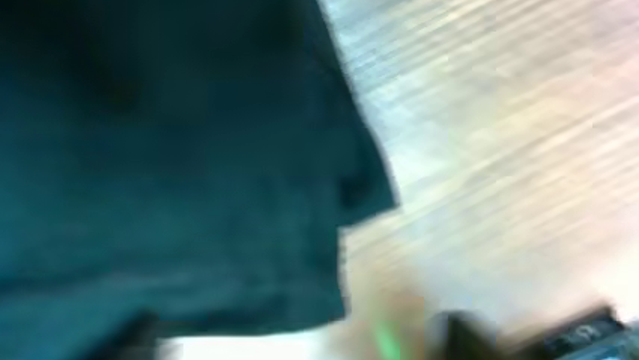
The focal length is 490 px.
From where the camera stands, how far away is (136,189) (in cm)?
14.9

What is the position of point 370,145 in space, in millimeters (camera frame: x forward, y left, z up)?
(169, -17, 12)

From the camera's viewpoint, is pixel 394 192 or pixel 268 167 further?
pixel 394 192

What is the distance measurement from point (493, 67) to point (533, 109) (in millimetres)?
31

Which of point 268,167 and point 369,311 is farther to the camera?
point 369,311

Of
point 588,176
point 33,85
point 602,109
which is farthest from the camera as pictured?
point 588,176

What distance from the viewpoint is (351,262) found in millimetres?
216

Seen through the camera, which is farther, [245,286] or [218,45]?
[245,286]

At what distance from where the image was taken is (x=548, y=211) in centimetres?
23.6

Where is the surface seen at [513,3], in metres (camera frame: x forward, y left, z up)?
(0.147, -0.059, 0.053)

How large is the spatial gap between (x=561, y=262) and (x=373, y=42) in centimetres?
19.9

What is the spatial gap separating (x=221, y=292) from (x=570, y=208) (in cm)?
16.9

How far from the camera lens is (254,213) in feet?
0.563

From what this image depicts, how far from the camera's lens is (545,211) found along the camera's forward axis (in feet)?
0.770

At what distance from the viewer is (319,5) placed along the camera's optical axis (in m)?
0.128

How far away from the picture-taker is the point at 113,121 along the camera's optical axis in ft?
0.427

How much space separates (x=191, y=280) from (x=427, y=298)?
12.9 cm

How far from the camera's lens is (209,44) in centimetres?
12.3

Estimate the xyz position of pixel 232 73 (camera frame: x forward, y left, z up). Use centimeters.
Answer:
(13.1, 2.4, 2.9)

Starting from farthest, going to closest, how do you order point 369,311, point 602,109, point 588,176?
point 369,311 → point 588,176 → point 602,109

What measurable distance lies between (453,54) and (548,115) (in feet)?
0.191

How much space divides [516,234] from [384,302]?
0.072 meters

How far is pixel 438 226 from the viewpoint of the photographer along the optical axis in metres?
0.218
